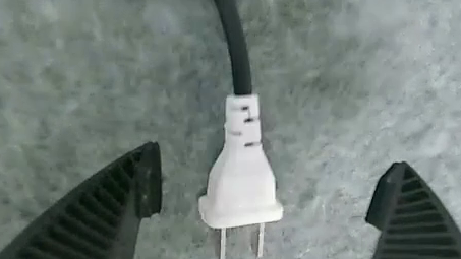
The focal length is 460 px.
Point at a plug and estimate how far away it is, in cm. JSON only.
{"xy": [238, 199], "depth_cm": 13.8}
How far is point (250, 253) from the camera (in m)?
0.153
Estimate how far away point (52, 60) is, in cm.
13.3
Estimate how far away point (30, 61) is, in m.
0.132
